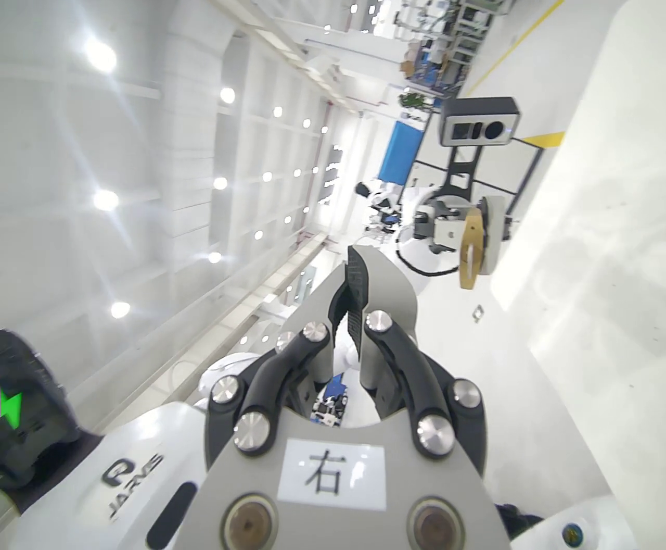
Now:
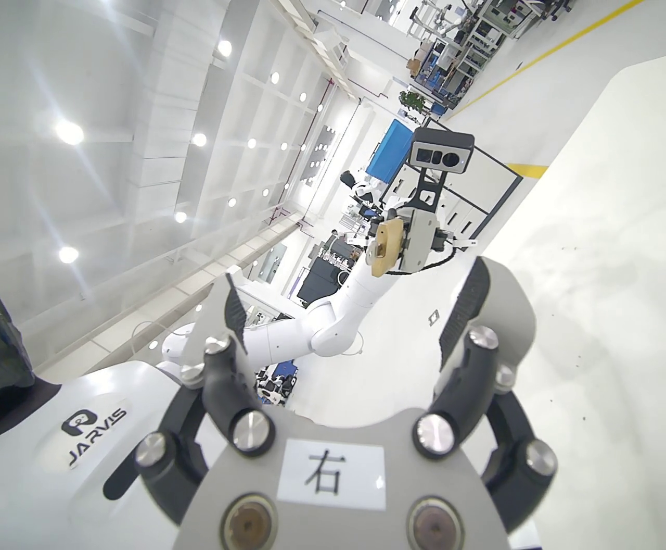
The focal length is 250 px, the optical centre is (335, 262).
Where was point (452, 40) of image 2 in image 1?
[441, 33]
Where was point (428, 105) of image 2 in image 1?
[430, 101]
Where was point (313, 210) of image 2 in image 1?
[335, 227]
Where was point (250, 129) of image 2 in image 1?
[263, 164]
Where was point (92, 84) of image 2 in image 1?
[117, 153]
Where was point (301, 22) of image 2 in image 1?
[291, 55]
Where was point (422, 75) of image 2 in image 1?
[417, 74]
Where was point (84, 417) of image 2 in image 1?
[123, 467]
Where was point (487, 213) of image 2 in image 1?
[514, 193]
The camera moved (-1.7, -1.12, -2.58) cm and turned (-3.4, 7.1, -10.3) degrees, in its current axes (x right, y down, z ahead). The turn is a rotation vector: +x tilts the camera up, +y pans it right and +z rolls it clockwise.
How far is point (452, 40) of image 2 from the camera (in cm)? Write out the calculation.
In image 1: (441, 33)
Lens distortion: too large to triangulate
Depth ≈ 440.6 cm
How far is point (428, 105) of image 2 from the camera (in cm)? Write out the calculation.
In image 1: (430, 101)
Lens distortion: small
Without the rotation = (430, 101) rotated by (3.4, -7.1, 10.3) degrees = (427, 104)
Disparity in x = 427 - 428 = -1 px, too small to triangulate
Depth ≈ 519.5 cm
